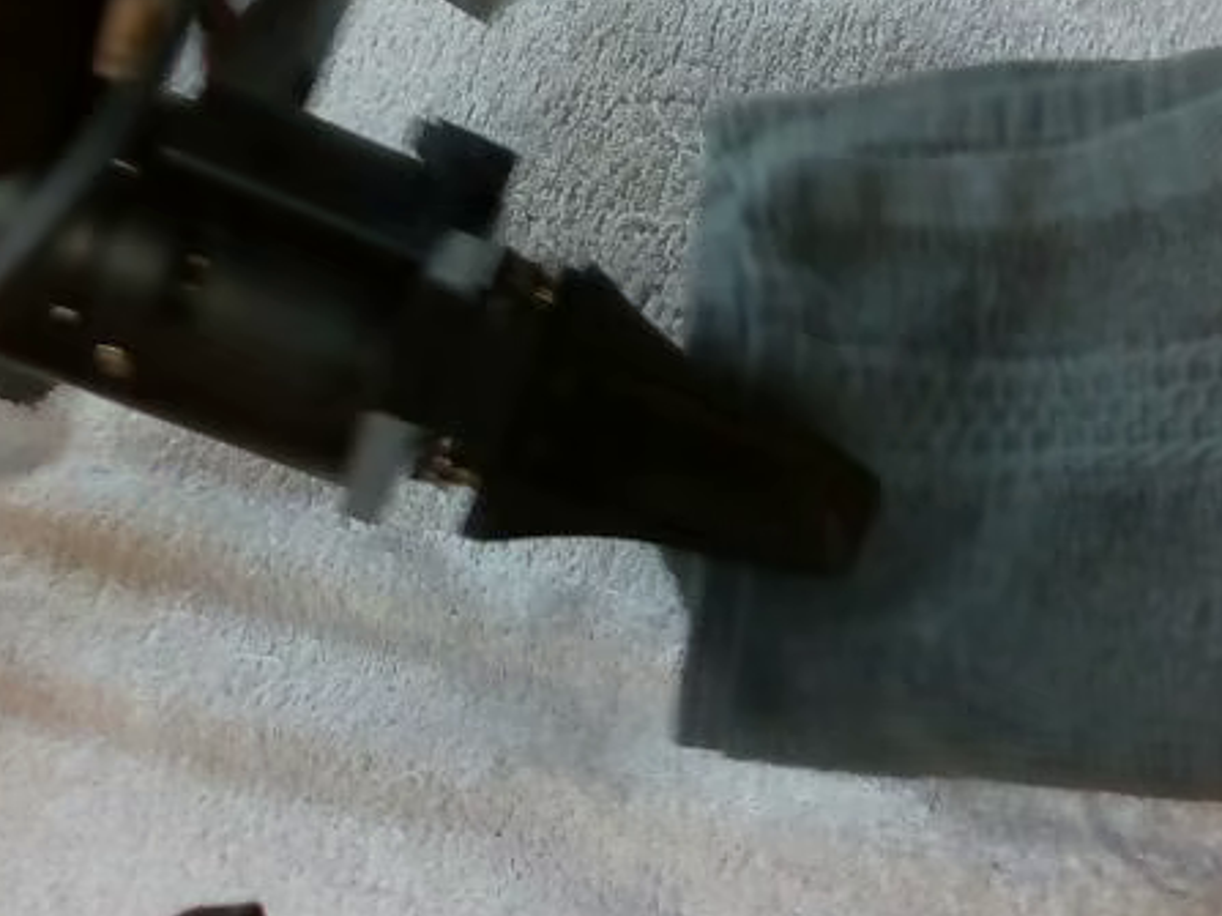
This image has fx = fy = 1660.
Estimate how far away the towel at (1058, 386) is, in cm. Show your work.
Physical size ~ 14.9 cm
Edge pixels: (1044, 782), (1071, 61)
Size in the image = sqrt((1071 - 1044)**2 + (782 - 61)**2) = 722 px
Depth = focal length * physical size / size in the image = 1660 * 14.9 / 722 = 34.3 cm
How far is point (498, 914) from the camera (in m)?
0.37
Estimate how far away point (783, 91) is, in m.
0.39
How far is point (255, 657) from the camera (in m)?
0.43
